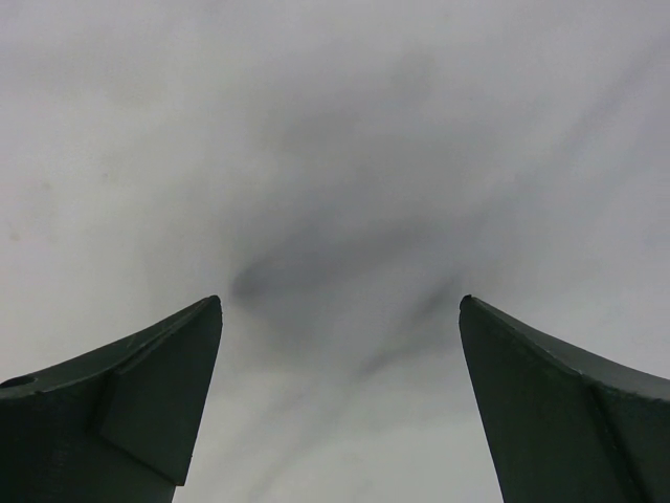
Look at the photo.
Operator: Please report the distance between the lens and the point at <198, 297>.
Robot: About 16.2 cm from the camera.
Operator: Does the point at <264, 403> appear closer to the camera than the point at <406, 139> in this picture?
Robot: No
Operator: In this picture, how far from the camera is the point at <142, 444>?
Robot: 9.1 cm or so.
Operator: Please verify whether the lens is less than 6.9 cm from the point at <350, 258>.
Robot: No
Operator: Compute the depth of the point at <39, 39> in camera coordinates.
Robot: I'd estimate 13.2 cm.
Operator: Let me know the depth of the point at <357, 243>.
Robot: It's 15.4 cm away.
